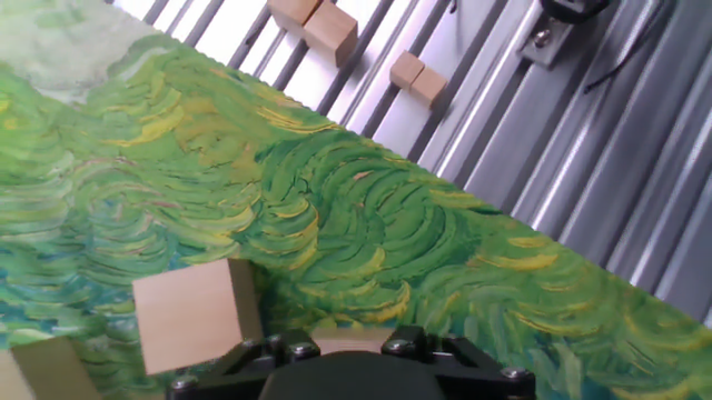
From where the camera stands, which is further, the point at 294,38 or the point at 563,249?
the point at 294,38

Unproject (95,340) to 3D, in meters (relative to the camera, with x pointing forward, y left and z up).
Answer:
(0.364, 0.190, -0.105)

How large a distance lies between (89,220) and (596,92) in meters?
0.40

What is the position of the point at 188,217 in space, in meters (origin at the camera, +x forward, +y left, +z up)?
(0.377, 0.127, -0.016)

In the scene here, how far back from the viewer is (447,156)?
38.4 centimetres

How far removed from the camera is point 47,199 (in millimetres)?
379

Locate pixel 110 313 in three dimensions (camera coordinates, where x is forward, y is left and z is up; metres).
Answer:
(0.365, 0.179, -0.086)

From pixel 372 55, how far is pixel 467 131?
96 millimetres

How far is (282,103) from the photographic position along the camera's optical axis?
0.39 m

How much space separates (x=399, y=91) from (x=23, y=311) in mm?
324

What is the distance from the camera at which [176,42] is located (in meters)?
0.40

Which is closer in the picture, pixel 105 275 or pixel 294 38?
pixel 105 275

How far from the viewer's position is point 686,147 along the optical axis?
38.4 cm

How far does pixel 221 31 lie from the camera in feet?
1.31

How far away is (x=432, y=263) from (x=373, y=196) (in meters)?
0.07

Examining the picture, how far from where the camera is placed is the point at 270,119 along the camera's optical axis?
1.272 feet

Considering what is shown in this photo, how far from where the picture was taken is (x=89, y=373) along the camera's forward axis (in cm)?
36.1

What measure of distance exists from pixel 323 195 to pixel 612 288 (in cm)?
22.2

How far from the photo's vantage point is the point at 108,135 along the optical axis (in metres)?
0.39

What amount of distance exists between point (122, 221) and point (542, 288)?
31.3 cm

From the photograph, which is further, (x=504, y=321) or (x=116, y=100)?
(x=116, y=100)
